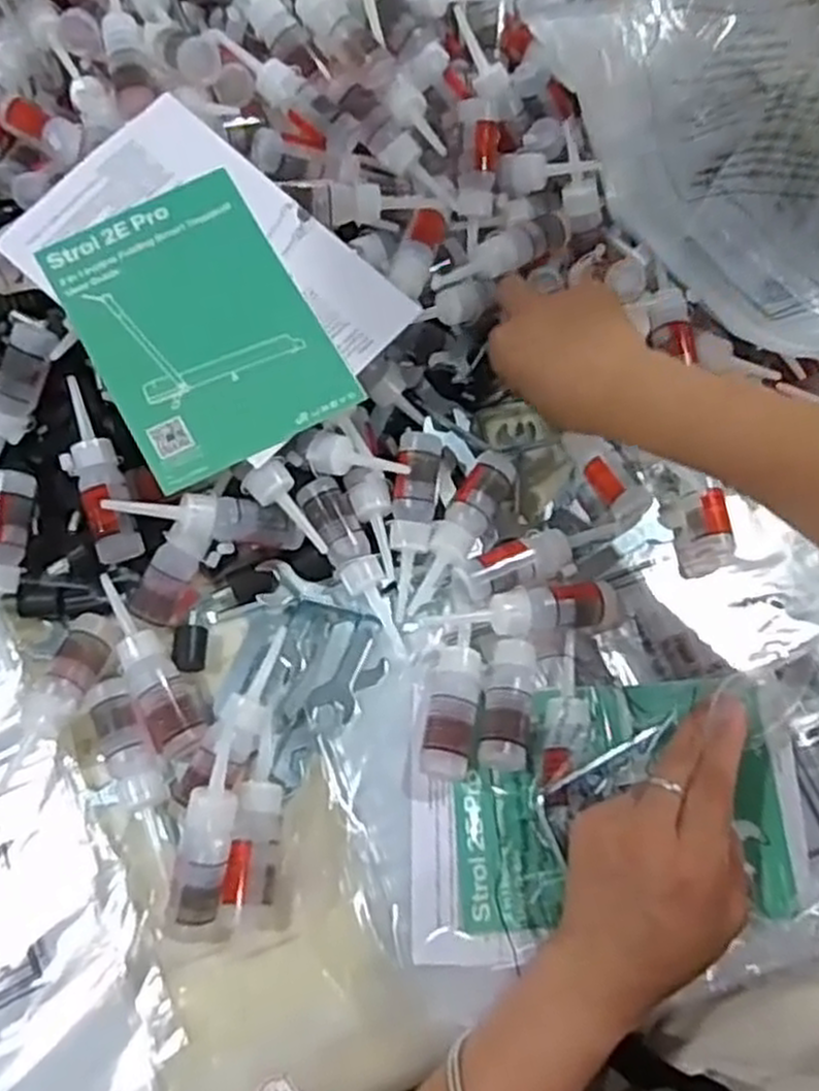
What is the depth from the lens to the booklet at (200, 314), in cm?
46.5
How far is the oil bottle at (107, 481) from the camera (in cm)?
46.7
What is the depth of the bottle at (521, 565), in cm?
47.3
